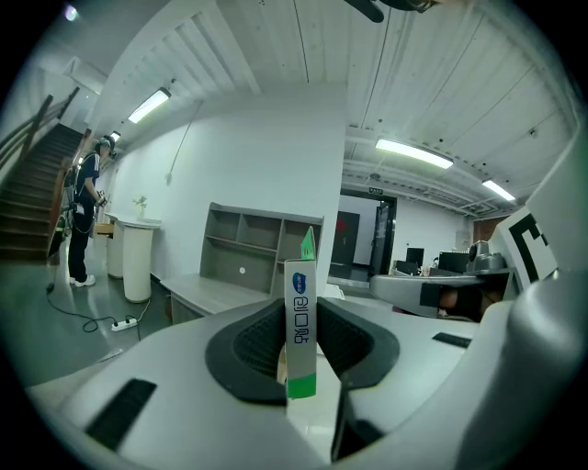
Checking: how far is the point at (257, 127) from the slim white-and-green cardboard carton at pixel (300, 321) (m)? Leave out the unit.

1.500

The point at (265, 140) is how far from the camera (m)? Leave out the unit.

1.070

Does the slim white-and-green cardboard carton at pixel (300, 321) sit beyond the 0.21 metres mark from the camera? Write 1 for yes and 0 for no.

0

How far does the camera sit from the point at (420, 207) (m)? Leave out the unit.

3.311

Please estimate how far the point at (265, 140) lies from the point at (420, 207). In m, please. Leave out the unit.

4.593

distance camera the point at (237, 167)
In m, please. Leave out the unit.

1.092

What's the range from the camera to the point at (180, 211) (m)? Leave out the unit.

1.163

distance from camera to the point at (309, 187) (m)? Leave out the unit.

0.996

